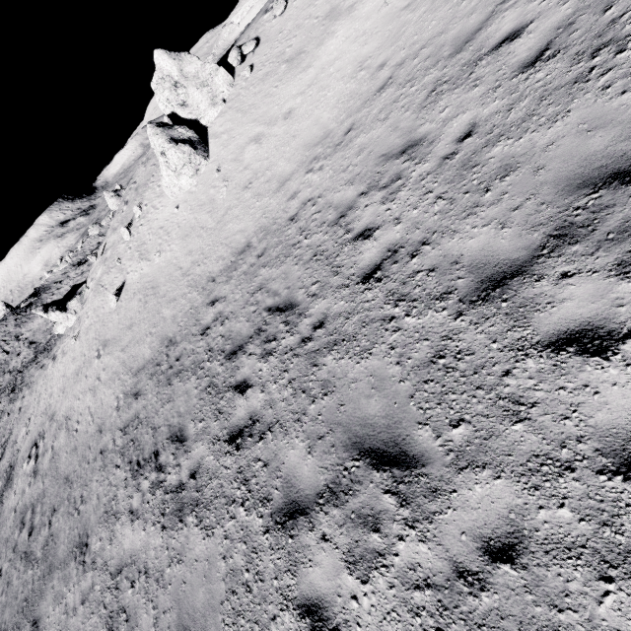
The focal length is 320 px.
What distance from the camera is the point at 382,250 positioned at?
18.9ft

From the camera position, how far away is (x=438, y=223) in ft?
16.5

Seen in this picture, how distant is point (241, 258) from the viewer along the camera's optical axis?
10.2 meters

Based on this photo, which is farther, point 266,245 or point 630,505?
point 266,245

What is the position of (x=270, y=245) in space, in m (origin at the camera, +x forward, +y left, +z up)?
(9.17, 1.30, 2.05)

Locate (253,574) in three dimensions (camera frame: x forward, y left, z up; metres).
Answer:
(4.49, 0.88, -3.68)

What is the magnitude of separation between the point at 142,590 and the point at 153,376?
5.88 metres

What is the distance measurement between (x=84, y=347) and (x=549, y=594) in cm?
1989

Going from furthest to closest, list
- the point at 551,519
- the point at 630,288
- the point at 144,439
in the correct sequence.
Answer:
the point at 144,439 > the point at 630,288 > the point at 551,519

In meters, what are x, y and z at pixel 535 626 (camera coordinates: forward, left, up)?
(2.42, -1.69, -2.38)

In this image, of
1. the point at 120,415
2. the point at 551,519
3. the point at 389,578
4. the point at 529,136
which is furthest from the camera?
the point at 120,415

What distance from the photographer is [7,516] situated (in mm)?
13125

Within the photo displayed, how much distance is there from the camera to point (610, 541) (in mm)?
2342

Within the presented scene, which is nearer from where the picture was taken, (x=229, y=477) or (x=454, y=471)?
(x=454, y=471)

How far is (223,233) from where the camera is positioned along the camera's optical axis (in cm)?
1183

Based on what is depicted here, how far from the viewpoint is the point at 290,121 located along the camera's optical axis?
446 inches

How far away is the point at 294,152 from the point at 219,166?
482 cm

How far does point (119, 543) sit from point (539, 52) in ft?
41.1

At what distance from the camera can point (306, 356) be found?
19.5ft

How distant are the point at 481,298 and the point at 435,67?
5.98m

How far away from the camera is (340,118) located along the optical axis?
9.30 meters

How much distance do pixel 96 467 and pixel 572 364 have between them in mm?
12503
